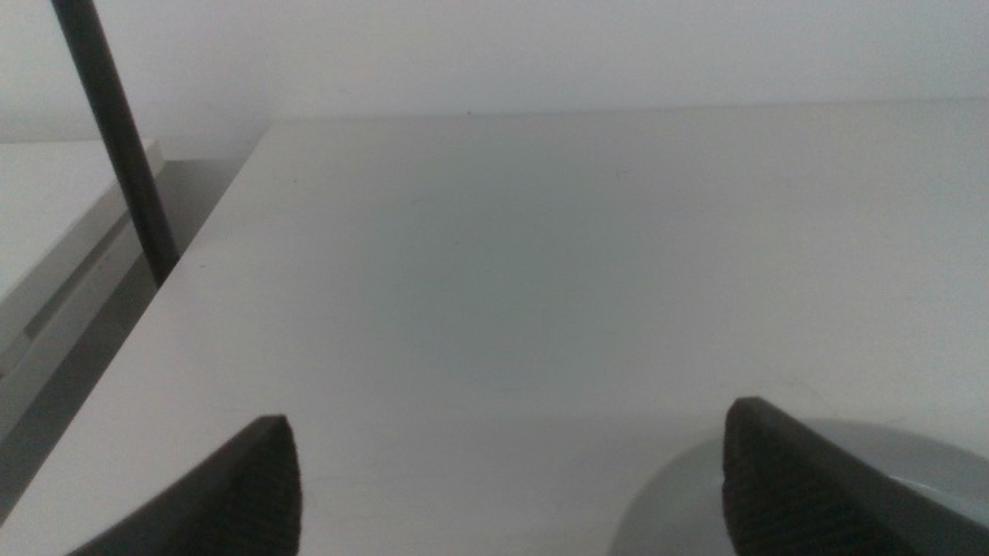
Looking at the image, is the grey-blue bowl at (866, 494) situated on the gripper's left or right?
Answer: right
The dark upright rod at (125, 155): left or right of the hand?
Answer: left
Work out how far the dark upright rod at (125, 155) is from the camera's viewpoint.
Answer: 41.0 cm
